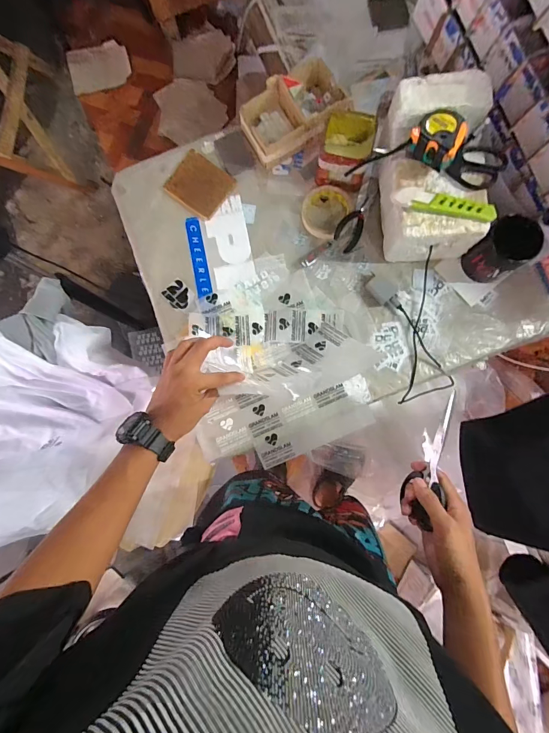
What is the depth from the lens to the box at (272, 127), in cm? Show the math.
Edges: (274, 75), (274, 167)
Actual size across the line of sight ≈ 17.2 cm
Apparent size = 167 - 75 = 92 px
Focal length ≈ 350 px
Depth = focal length * actual size / apparent size = 350 * 17.2 / 92 = 65.4 cm
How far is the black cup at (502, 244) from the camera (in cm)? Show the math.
Edges: (461, 269), (540, 225)
Actual size across the line of sight ≈ 15.5 cm
Apparent size = sqrt((540 - 461)^2 + (269 - 225)^2) = 90 px
Depth = focal length * actual size / apparent size = 350 * 15.5 / 90 = 60.3 cm
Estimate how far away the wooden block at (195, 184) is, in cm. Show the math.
Edges: (176, 166), (223, 203)
Actual size across the line of sight ≈ 11.4 cm
Apparent size = sqrt((223 - 176)^2 + (203 - 166)^2) = 60 px
Depth = focal length * actual size / apparent size = 350 * 11.4 / 60 = 66.5 cm
